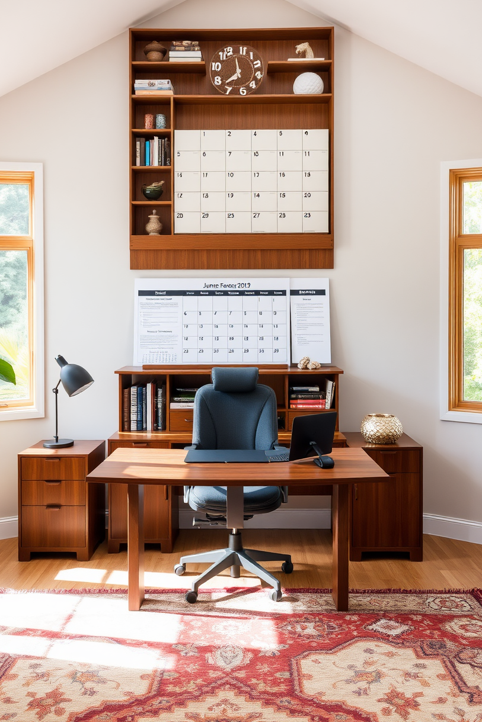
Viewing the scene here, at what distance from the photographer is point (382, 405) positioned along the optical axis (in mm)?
4398

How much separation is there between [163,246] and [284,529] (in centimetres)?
212

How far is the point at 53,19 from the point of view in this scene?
3635mm

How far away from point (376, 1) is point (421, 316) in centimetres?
197

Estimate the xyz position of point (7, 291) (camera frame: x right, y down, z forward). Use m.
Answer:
(-1.60, -0.48, 4.35)

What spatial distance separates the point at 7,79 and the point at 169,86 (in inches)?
40.8

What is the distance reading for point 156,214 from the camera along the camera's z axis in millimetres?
4326

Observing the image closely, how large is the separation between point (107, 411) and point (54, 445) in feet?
1.68

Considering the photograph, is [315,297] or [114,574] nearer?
[114,574]

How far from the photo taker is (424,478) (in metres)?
4.36

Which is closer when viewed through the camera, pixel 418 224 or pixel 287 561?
pixel 287 561

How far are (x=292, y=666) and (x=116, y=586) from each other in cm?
122

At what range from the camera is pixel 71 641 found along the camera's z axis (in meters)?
2.87

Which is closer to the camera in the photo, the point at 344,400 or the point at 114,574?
the point at 114,574

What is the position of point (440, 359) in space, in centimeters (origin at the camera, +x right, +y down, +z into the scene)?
(135, -1, 432)

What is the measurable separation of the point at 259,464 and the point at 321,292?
5.45 feet

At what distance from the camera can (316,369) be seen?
161 inches

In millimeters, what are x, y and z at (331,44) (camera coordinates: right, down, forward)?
(610, -2147, 4251)

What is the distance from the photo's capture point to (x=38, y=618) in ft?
10.2

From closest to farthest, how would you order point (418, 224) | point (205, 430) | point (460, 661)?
point (460, 661)
point (205, 430)
point (418, 224)

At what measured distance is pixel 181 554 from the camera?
3.96 metres

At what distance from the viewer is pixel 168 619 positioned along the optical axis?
10.1ft

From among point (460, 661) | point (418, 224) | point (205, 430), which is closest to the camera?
point (460, 661)
